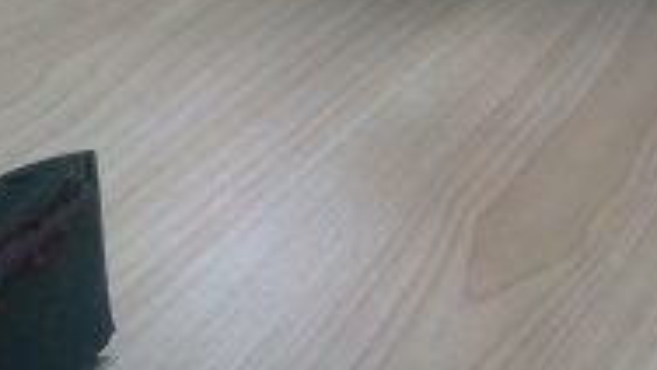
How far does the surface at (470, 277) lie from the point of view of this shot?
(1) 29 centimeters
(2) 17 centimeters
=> (2) 17 centimeters
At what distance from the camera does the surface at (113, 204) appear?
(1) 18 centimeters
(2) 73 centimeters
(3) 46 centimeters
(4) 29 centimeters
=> (1) 18 centimeters
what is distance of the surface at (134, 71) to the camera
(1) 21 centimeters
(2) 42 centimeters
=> (1) 21 centimeters
